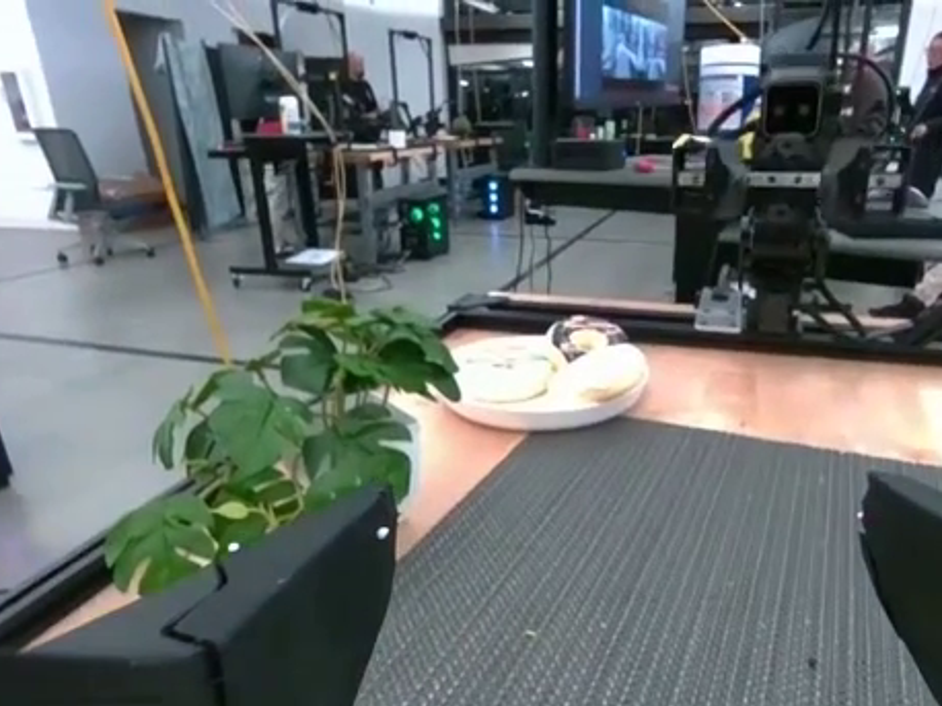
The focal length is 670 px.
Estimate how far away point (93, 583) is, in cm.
35.7
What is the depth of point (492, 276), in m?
4.288
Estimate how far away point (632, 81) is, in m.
1.329
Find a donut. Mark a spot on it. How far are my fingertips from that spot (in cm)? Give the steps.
Where the fingertips would meet: pixel (624, 494), depth ≈ 11.0 cm
Donut: pixel (583, 332), depth ≈ 64.6 cm
Forward = object depth − fingertip depth = 64.6 − 11.0 = 53.6 cm
Right of the fingertips ≈ 0.9 cm
Down from the fingertips ≈ -6.3 cm
Total distance = √(forward² + right² + down²) = √(53.6² + 0.9² + (-6.3)²) = 54.0 cm
